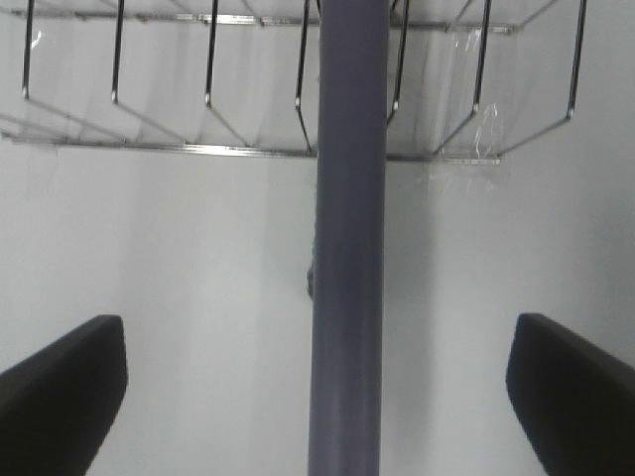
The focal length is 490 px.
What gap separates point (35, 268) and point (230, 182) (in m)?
0.130

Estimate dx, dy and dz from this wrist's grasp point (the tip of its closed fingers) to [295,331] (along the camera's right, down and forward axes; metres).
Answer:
(-0.014, 0.036, 0.180)

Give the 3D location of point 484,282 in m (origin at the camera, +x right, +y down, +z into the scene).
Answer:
(0.098, 0.036, 0.294)

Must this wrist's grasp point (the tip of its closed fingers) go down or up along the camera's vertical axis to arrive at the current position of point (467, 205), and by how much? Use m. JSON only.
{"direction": "up", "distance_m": 0.040}

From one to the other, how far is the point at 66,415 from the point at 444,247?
0.776ft

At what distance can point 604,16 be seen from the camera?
283mm

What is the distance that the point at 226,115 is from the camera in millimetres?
297

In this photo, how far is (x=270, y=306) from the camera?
0.300 m

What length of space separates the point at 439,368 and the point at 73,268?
0.750 ft

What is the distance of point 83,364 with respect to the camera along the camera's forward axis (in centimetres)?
9.8

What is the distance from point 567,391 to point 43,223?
0.300 m

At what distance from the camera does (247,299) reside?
30.1 centimetres

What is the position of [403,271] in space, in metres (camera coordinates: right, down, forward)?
(0.051, 0.030, 0.296)

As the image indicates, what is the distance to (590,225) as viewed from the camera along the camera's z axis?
0.948 ft

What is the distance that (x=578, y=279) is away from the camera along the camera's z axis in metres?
0.291

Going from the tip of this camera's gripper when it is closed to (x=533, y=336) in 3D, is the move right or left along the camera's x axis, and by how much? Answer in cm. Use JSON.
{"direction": "right", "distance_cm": 4.7}

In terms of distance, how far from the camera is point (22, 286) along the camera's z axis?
0.306 metres

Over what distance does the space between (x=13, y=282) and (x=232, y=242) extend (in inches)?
5.37

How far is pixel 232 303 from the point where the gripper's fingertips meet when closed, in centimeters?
18.9

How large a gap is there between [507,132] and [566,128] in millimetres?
33

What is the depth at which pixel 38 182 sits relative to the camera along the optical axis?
11.90 inches

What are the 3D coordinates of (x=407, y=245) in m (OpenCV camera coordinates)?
(0.053, 0.015, 0.295)
